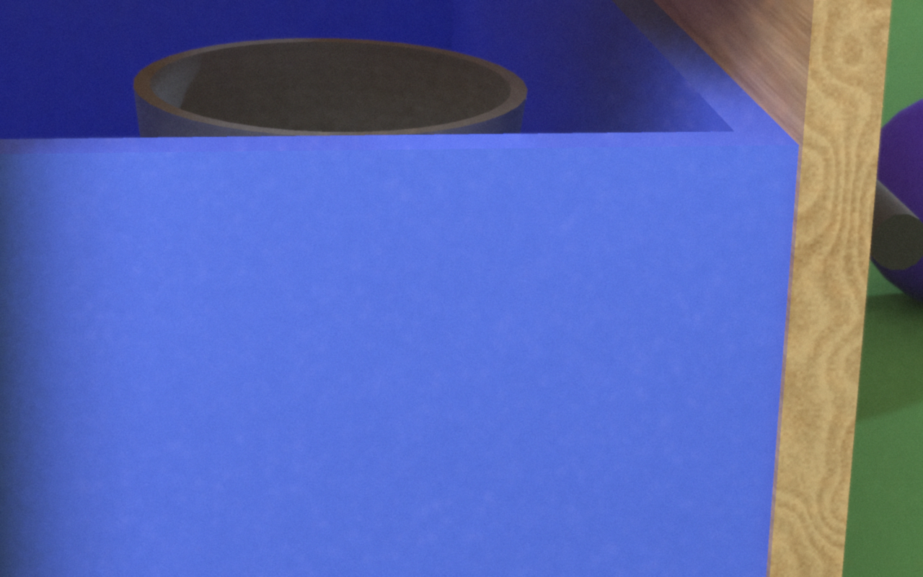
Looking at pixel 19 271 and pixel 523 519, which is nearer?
pixel 19 271

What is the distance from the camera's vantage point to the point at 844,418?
412mm

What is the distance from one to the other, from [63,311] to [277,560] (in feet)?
0.173

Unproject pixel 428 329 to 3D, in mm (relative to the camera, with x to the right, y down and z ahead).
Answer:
(-5, 6, 398)

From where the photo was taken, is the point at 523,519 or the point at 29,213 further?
the point at 523,519

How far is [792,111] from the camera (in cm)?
40.1

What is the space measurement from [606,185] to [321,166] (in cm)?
4.3

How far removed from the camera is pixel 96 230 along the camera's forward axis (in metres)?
0.385

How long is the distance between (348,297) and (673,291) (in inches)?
1.98

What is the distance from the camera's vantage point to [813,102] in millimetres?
394

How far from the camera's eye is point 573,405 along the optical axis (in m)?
0.406

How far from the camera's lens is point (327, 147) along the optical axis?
38.8 centimetres

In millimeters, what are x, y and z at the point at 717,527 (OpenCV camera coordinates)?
(41, 38, 417)

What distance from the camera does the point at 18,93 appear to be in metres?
0.671

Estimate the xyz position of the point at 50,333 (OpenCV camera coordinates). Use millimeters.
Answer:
(-61, 7, 389)

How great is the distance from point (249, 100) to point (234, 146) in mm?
118

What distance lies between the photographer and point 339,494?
1.329 ft

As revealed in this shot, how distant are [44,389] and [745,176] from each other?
0.111 meters

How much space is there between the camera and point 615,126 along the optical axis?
489 mm

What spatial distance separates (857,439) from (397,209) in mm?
232
